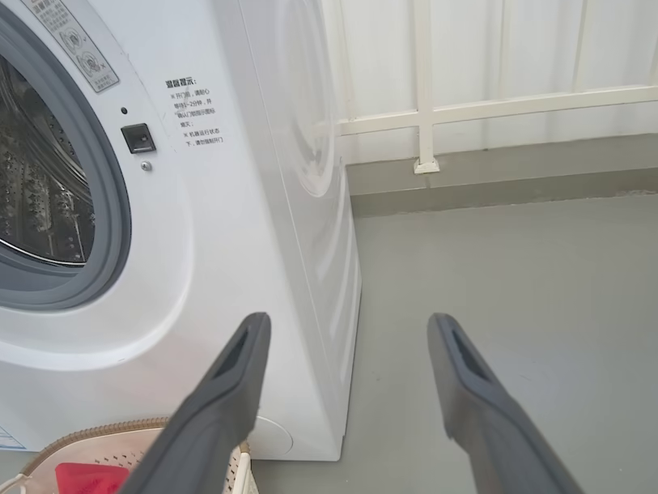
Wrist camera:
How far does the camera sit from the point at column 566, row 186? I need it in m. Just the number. 1.010
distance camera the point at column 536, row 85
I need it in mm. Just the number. 1009
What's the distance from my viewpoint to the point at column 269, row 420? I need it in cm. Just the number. 45.1
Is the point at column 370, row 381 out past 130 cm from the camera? no
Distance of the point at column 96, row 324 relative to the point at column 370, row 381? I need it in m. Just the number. 0.393
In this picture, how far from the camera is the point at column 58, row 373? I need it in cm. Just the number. 45.6
